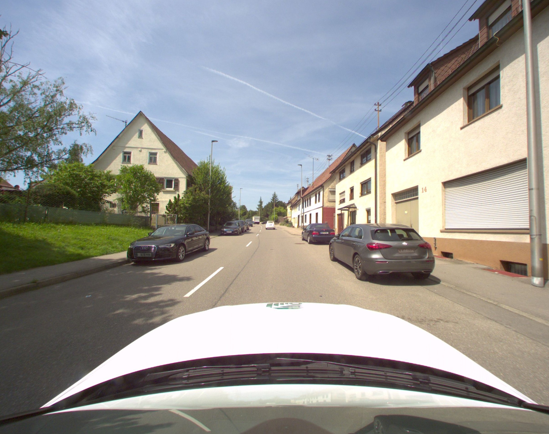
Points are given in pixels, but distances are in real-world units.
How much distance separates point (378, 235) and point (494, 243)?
4.18 metres

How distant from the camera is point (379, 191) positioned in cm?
1406

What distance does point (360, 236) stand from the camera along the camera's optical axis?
588 cm

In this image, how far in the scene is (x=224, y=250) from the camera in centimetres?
1148

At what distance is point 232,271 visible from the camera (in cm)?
668

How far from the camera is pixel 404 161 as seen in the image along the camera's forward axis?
439 inches

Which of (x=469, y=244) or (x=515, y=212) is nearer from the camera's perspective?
(x=515, y=212)

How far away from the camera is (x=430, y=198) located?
911cm

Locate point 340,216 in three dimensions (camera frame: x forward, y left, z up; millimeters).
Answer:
(22151, -6760, -1)

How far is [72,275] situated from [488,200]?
12.4m

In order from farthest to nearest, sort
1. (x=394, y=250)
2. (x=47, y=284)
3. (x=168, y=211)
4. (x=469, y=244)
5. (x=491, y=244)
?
(x=168, y=211) > (x=469, y=244) > (x=491, y=244) > (x=47, y=284) > (x=394, y=250)

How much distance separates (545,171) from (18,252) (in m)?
14.9

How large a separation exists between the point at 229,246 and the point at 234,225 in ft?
32.5

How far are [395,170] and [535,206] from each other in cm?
704

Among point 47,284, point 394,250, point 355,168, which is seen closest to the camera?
point 394,250

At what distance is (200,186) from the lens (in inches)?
932

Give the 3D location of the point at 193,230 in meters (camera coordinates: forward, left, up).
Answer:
(11.35, 4.09, -0.71)

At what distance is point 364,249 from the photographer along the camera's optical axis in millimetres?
5369

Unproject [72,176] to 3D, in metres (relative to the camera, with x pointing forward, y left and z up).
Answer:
(15.32, 13.58, 2.71)

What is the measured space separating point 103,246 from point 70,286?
17.1 feet

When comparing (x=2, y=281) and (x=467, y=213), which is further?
(x=467, y=213)

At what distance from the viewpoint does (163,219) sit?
22.0 m

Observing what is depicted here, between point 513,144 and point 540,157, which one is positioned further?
point 513,144
